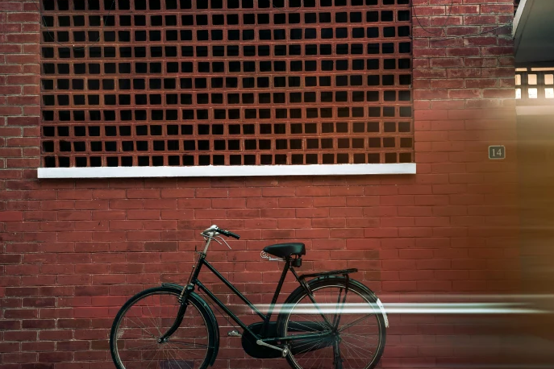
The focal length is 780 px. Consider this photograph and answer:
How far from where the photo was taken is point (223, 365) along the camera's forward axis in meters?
6.51

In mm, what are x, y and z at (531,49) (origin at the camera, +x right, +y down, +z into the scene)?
(2182, -1156, 6694)

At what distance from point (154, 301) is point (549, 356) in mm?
3790

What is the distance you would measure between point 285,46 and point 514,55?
6.40ft

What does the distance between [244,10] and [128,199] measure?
190 cm

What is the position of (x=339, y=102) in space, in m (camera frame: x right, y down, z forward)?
(0.54, -0.70, 6.73)

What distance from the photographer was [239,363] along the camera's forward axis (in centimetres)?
652

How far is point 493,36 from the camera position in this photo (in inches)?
261

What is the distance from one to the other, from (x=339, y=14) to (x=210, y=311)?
2.80m

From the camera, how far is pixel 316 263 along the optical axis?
6548mm

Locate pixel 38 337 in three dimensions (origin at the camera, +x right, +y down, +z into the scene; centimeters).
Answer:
(-199, 128, 650)

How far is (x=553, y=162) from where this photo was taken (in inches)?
221

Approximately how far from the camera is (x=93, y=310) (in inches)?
257

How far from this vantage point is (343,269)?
649 cm

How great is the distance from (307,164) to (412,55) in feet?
4.26

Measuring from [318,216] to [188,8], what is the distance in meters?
2.13

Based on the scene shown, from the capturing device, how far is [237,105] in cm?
673

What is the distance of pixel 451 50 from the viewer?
6629mm
